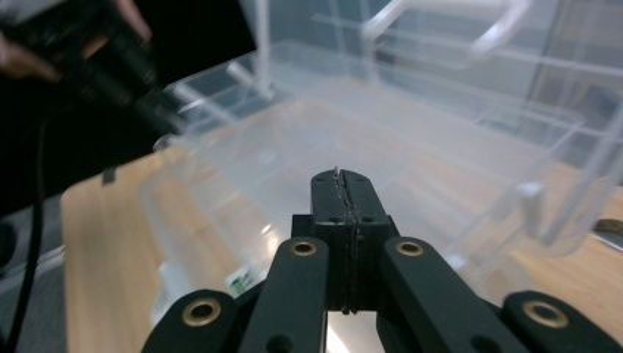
**Question:** Give me the range from the camera to the point at (x=174, y=121). (in millimeters)
**Answer:** 256

**Question:** Give me the range from the camera to the point at (x=58, y=328). (in millimeters)
**Answer:** 1101

**Question:** Give me the range from the camera to the point at (x=365, y=296). (in millimeters)
**Answer:** 81

